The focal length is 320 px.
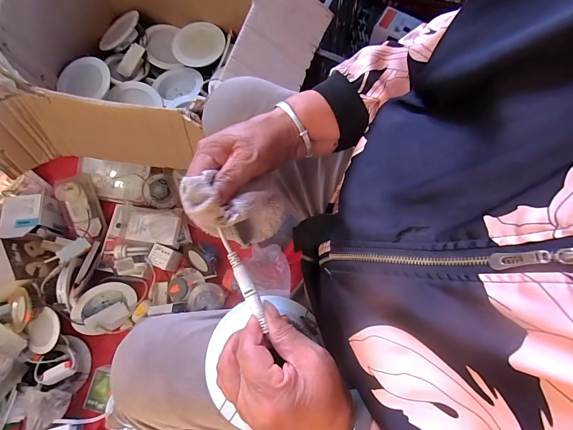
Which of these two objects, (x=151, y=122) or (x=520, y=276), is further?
(x=151, y=122)

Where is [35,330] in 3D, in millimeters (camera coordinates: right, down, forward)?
(-575, 264, 730)

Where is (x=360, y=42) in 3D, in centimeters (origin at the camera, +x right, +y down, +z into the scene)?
(22.7, -53.1, 98.2)

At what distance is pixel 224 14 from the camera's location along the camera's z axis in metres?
0.788

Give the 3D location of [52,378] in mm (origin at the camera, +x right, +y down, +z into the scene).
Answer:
(-495, 346, 675)

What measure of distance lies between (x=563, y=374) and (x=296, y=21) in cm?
66.7

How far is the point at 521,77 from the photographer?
0.560 ft

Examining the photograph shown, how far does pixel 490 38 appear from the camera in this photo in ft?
0.602

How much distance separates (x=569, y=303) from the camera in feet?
0.439

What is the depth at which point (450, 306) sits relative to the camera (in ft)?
0.579

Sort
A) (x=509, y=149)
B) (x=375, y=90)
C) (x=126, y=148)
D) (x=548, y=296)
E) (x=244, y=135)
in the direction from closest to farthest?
1. (x=548, y=296)
2. (x=509, y=149)
3. (x=244, y=135)
4. (x=375, y=90)
5. (x=126, y=148)

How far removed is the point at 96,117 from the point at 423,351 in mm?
644

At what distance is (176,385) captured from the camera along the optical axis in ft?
1.053

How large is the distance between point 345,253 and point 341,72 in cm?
19.9

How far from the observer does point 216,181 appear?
0.272m

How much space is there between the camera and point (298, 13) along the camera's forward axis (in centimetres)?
62.0

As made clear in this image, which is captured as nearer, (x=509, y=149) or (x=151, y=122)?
(x=509, y=149)

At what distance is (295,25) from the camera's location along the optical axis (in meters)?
0.622

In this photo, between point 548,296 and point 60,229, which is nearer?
point 548,296

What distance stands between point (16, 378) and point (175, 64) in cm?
82.8

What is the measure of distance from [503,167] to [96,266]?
0.859m

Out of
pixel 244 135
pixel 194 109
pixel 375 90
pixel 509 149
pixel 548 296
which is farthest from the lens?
pixel 194 109

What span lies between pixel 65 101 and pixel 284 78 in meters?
0.403
